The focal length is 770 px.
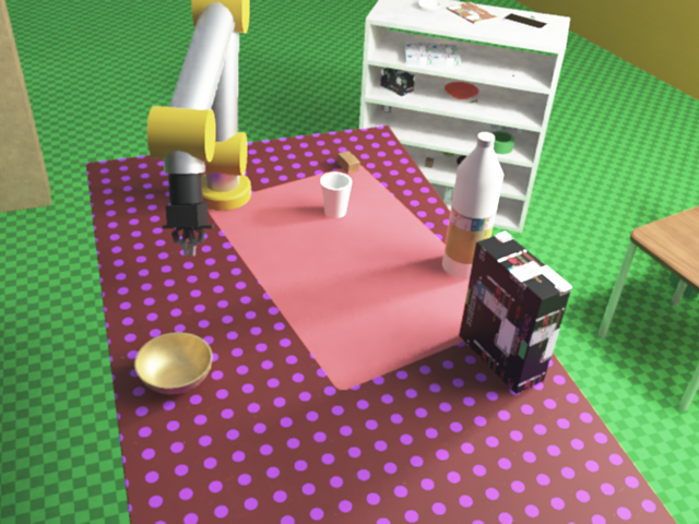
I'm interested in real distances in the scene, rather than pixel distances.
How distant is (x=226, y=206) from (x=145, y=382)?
55.8 centimetres

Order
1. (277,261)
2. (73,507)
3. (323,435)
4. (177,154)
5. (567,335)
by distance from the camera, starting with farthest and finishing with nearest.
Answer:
(567,335)
(73,507)
(277,261)
(177,154)
(323,435)

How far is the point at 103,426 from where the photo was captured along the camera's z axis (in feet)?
7.736

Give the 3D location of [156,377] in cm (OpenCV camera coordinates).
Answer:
(-33.5, 20.0, 133.1)

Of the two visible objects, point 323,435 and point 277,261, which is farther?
point 277,261

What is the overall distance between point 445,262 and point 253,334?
0.432 m

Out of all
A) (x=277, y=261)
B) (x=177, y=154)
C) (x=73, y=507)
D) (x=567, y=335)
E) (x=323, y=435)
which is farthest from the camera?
(x=567, y=335)

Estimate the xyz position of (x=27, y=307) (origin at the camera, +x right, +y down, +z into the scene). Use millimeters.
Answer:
(-1152, 162, 2750)

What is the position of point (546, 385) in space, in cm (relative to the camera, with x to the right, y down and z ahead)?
(35.1, 22.1, 136.2)

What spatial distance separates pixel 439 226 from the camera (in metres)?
1.719

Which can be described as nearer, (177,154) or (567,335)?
(177,154)

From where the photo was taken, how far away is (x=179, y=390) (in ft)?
4.159

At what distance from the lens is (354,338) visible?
1431 mm

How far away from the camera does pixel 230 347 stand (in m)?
1.401

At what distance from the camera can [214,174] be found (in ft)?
5.559

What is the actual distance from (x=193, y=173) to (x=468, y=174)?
1.665 feet

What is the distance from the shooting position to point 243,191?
173.0cm

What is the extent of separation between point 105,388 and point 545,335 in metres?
1.664

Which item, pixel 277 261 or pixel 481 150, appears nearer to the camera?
pixel 481 150

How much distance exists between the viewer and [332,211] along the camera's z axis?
171.2 cm

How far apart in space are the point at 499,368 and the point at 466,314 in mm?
114

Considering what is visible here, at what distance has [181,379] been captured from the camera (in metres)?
1.331

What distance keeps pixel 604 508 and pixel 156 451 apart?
0.703m
